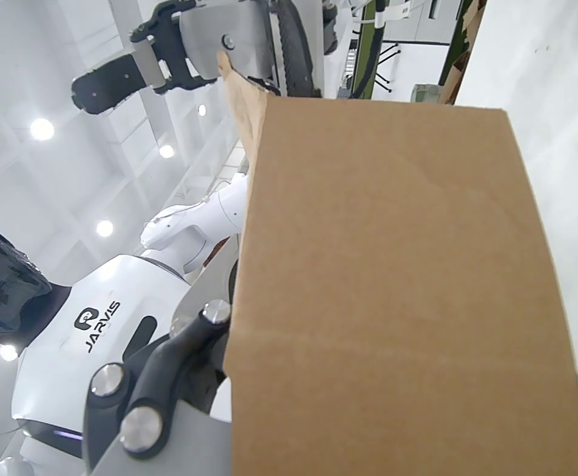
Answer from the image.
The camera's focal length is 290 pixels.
The camera is separated from point (71, 260) by 3641 millimetres.
The estimated depth of point (561, 266) from the camera is 261 millimetres.
When point (178, 131) and point (481, 223) are compared by camera distance, the farther is point (178, 131).
From the lens, point (432, 410) is about 52 millimetres away.
The segment joining point (432, 410) and point (561, 266) has a length of 303 millimetres.
Straight-line distance, point (21, 141) to point (481, 223): 4551 millimetres.
In terms of distance to the camera, between point (21, 141) and point (66, 310) the larger belongs to point (21, 141).
The Euclidean distance from point (71, 260) to point (178, 131) measures 2831 millimetres.
